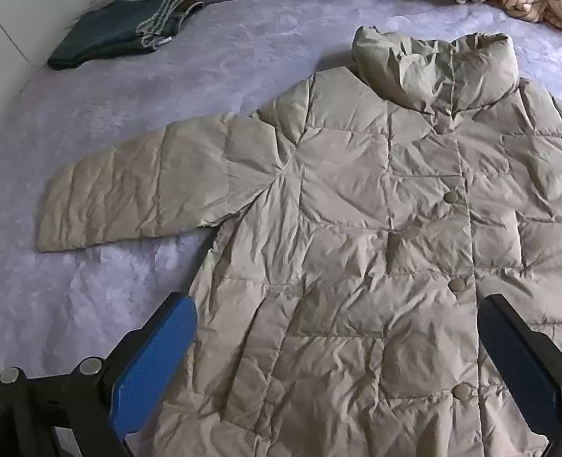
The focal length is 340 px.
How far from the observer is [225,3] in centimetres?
63.0

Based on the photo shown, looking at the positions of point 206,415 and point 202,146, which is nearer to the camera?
point 206,415

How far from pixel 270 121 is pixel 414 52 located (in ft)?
0.763

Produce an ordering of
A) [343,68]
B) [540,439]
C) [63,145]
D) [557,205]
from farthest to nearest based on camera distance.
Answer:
[63,145] → [343,68] → [557,205] → [540,439]

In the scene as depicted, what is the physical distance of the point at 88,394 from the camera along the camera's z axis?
68 mm

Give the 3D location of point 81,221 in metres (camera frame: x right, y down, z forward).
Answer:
(-0.307, -0.002, 0.448)

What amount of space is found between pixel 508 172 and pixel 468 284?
6.23 inches

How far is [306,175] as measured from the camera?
39.2 centimetres

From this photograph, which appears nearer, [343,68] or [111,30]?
[343,68]

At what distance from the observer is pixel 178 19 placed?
0.616m

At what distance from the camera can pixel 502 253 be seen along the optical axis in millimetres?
287

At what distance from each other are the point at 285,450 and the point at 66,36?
107.7cm

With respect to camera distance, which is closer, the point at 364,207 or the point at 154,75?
the point at 364,207

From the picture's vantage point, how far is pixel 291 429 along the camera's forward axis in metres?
0.272

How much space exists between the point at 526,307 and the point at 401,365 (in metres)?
0.134

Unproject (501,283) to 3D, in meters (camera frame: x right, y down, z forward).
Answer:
(0.212, 0.059, 0.274)

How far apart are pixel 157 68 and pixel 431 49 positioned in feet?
1.596

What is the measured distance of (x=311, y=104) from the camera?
16.17 inches

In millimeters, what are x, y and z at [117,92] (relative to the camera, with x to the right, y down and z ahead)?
(-328, -250, 560)

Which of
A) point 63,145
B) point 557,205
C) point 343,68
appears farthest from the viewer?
point 63,145

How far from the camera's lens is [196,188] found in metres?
0.400

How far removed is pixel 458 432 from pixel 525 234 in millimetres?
215

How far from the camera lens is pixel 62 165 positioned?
20.31 inches
